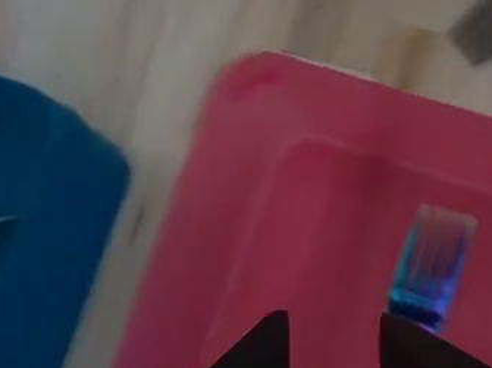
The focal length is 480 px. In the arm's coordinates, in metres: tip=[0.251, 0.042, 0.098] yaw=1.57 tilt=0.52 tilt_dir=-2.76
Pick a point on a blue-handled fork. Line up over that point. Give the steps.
Blue-handled fork: at (431, 261)
Spot straight below the gripper: (377, 330)
Gap right in the picture: about 0.024 m
Gap up in the picture: about 0.030 m
Picture right, in the arm's axes = (cos(yaw), sin(yaw)) = (cos(1.57), sin(1.57)) = (0.001, 1.000)
Picture up, in the arm's axes = (-sin(yaw), cos(yaw)) = (-1.000, 0.001)
Move = gap right * picture right + gap up * picture up = 0.024 * (0.001, 1.000) + 0.030 * (-1.000, 0.001) = (-0.030, 0.024) m
New position = tip + move = (0.251, 0.042) + (-0.030, 0.024) = (0.221, 0.066) m
Distance to move = sqrt((-0.030)^2 + 0.024^2) = 0.038 m
Lined up before the move (within 0.02 m)? 0.038 >= 0.02, so no
